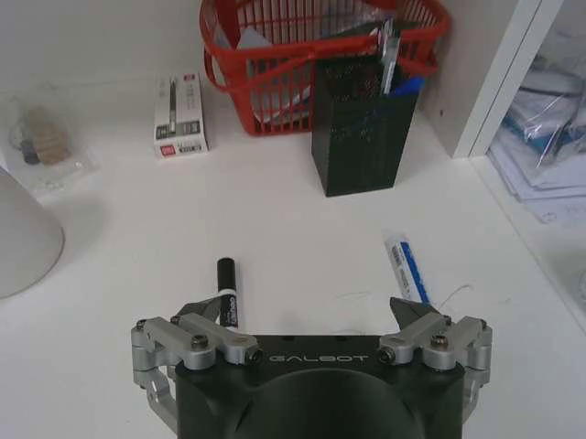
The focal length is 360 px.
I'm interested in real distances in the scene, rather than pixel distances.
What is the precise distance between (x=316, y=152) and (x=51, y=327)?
10.90 inches

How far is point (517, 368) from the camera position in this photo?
9.99 inches

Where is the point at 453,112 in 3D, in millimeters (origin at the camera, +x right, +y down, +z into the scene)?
(174, -114, 374)

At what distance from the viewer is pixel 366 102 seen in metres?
0.286

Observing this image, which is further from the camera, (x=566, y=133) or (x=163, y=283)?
(x=566, y=133)

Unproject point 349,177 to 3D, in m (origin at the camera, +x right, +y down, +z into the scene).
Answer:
(0.058, -0.041, 0.340)

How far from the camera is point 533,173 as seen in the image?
351mm

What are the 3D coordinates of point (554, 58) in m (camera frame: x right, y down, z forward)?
(0.323, -0.197, 0.432)

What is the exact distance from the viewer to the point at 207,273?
30.4cm

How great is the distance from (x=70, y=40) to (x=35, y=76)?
0.256ft

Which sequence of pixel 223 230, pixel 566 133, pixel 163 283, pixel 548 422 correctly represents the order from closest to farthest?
1. pixel 548 422
2. pixel 163 283
3. pixel 223 230
4. pixel 566 133

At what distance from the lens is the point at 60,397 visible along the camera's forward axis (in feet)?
0.811

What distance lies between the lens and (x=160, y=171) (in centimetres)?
37.9

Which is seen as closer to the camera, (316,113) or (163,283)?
(163,283)

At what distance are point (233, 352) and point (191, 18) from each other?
480mm

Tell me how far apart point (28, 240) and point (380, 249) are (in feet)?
0.964

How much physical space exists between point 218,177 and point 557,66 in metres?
0.407

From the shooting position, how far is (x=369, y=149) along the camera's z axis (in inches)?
12.61

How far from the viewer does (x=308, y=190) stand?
0.358 m

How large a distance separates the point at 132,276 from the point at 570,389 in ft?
1.112

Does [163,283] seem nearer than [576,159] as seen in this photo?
Yes

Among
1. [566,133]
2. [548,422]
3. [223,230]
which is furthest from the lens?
[566,133]

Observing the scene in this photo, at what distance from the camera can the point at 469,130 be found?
362mm
